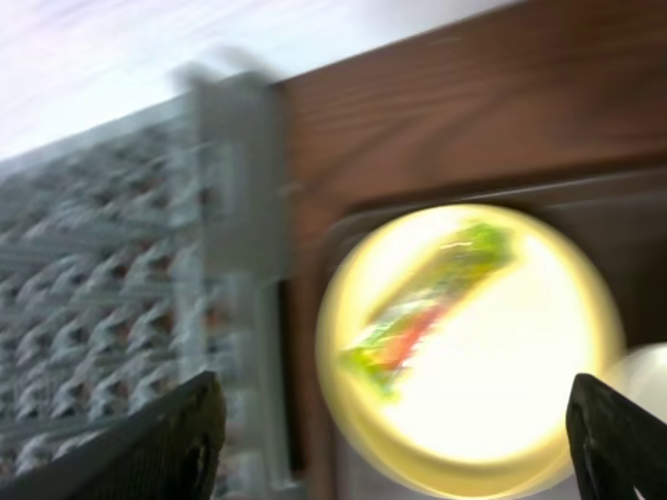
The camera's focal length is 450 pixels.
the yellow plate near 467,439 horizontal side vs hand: right
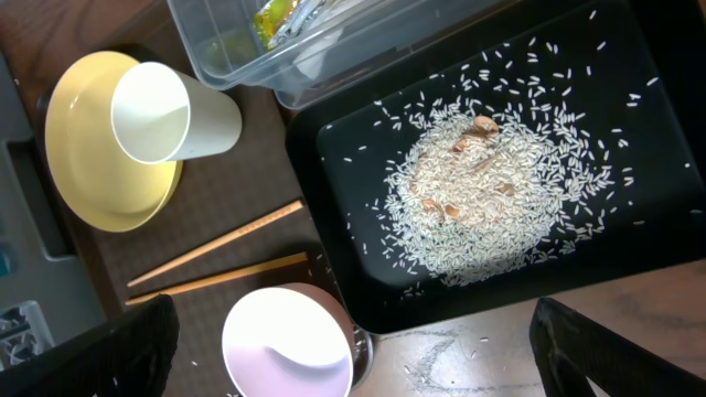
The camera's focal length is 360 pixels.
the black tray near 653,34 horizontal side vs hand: right
